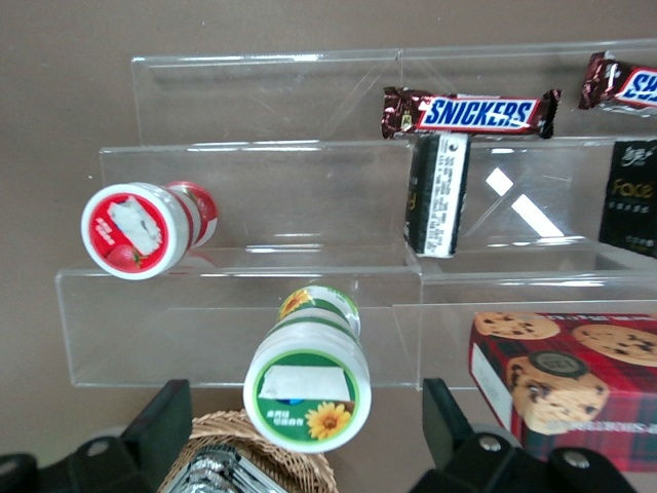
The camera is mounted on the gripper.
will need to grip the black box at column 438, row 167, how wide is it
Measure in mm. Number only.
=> 35
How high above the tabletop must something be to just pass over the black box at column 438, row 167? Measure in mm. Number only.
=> 142
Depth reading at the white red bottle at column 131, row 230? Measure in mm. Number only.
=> 218
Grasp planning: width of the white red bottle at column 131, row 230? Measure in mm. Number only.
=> 52
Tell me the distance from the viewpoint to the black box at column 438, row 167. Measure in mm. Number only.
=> 235
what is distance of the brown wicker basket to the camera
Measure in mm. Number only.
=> 422
